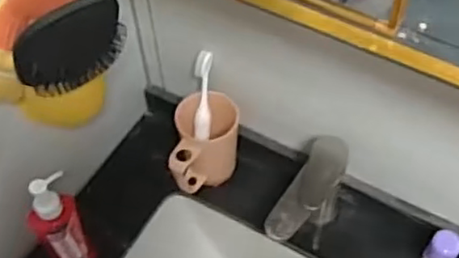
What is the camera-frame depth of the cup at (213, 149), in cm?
84.0
